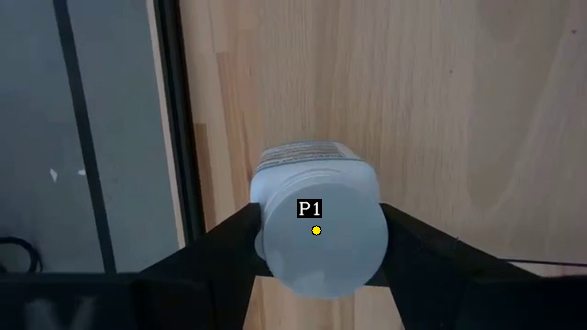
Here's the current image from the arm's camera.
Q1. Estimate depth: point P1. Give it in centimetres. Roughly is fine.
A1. 9 centimeters

